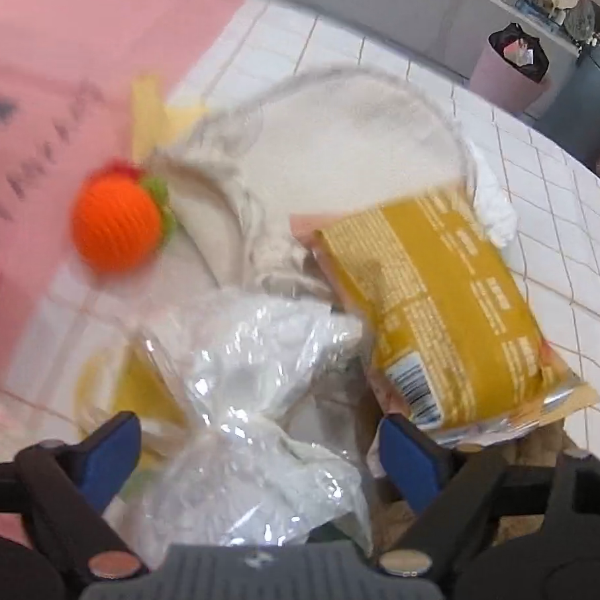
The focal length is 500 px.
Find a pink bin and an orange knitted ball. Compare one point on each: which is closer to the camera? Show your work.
Pink bin: at (499, 83), depth ≈ 109.8 cm
Orange knitted ball: at (116, 220), depth ≈ 19.1 cm
Depths: 19.1 < 109.8
Answer: orange knitted ball
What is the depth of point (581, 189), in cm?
38.2
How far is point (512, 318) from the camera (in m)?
0.18
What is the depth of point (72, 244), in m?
0.20
